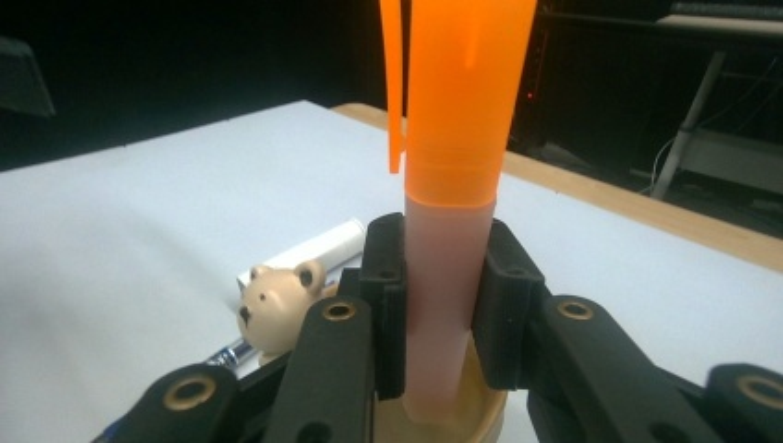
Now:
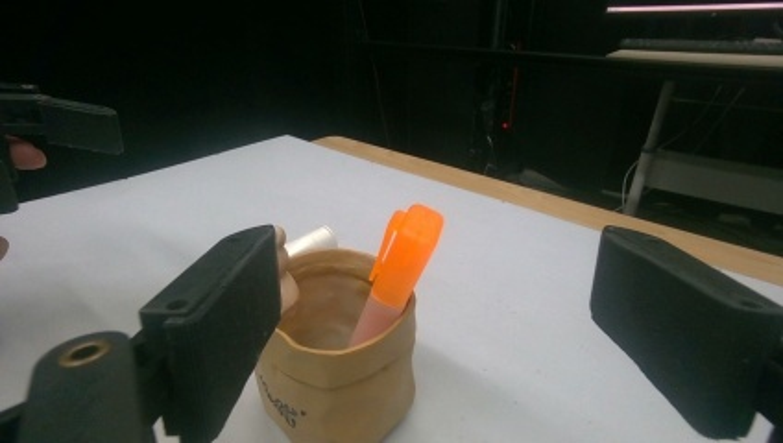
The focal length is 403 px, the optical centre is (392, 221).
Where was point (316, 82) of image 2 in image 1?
[334, 41]
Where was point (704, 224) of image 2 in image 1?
[736, 210]
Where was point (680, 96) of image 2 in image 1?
[727, 71]
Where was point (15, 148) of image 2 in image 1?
out of view
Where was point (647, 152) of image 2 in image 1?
[685, 131]
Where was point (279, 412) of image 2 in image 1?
out of view
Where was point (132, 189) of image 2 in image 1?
[130, 159]
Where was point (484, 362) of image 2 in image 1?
hidden
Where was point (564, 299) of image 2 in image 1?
[649, 328]
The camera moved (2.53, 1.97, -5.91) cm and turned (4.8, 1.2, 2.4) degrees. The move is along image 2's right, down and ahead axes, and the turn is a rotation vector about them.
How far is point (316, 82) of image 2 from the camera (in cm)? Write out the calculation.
Match in image 1: (334, 41)
Lens distortion: small
With the camera's turn undone = (334, 41) rotated by (-4.8, -1.2, -2.4) degrees = (321, 82)
Shift in x = 321 − 316 = 5 px, too small to triangulate
Depth by eye ≈ 137.7 cm
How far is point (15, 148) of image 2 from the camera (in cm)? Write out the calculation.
Match in image 1: out of view, so can't triangulate
Depth by eye ≈ 23.4 cm
